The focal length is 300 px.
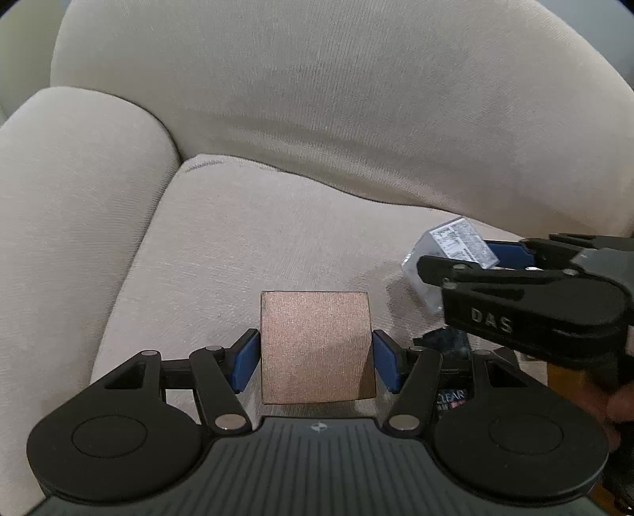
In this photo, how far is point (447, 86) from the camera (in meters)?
0.221

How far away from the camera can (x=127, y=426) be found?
0.049m

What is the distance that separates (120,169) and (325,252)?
0.220 meters

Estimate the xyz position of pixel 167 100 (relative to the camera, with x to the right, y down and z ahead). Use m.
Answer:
(-0.176, -0.181, 0.264)

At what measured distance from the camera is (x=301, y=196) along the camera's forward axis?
0.272m

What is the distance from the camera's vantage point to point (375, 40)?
0.205m

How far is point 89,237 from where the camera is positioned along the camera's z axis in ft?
0.652

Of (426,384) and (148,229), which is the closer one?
(426,384)

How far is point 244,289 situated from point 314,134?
0.167 meters

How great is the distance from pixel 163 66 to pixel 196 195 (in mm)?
159

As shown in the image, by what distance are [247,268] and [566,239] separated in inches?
9.00

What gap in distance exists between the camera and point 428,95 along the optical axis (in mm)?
231

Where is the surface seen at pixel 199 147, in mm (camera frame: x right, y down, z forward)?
(-143, -133, 304)

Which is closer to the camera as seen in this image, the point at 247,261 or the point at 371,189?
the point at 247,261

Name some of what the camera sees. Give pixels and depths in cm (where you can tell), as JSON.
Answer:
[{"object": "copper-brown box", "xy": [314, 347], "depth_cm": 13.8}, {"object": "armrest", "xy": [71, 198]}, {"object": "beige sofa seat", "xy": [237, 246], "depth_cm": 23.9}, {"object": "clear box", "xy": [447, 254]}]

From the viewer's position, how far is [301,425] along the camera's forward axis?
6.0 cm

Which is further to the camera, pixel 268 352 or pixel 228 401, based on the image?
pixel 268 352

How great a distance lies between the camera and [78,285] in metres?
0.183
